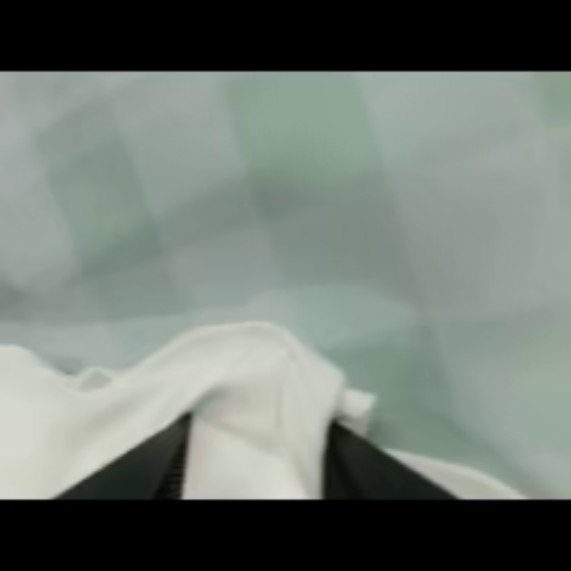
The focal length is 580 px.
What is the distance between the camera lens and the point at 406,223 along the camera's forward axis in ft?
0.523

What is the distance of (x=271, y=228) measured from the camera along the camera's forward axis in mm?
179

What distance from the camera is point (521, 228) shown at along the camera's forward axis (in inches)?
5.78

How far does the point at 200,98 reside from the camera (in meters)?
0.174

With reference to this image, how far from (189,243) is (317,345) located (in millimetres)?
54

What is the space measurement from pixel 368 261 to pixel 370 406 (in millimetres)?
45

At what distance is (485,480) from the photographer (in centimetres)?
17.0

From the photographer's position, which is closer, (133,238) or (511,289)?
(511,289)

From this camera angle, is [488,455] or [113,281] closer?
[488,455]

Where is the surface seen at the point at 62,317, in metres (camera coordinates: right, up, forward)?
(-0.075, 0.000, 0.236)

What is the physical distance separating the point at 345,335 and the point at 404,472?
0.048 metres

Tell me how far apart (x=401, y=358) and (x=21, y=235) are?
0.497 ft

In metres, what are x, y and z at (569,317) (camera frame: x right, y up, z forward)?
(0.082, 0.000, 0.149)

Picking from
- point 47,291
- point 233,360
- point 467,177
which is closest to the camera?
point 467,177

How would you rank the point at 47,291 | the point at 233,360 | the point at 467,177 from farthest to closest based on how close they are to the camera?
the point at 47,291, the point at 233,360, the point at 467,177

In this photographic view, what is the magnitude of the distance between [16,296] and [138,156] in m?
0.092

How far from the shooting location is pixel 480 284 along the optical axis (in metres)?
0.156

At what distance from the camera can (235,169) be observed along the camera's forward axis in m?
0.177

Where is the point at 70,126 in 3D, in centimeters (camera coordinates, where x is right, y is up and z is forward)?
(-6.0, 6.5, 19.9)

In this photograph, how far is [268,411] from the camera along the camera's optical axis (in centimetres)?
17.9

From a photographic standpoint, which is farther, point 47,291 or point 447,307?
point 47,291

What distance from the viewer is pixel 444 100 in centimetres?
14.5

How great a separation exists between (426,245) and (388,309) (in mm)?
22
